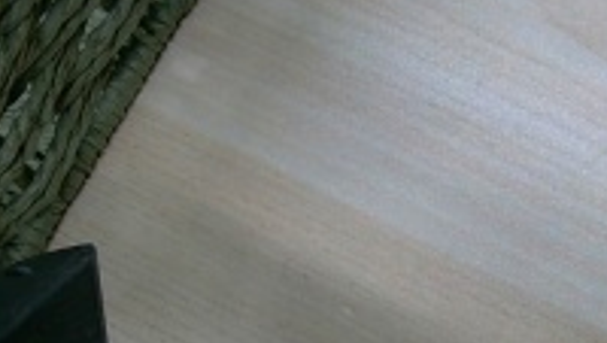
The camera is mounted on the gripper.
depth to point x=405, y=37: 13.9 cm
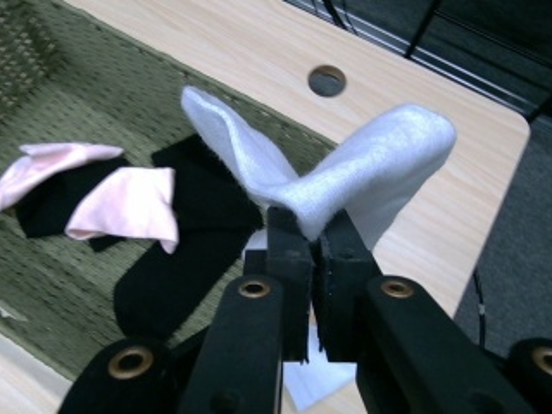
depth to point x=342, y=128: 45.6 cm
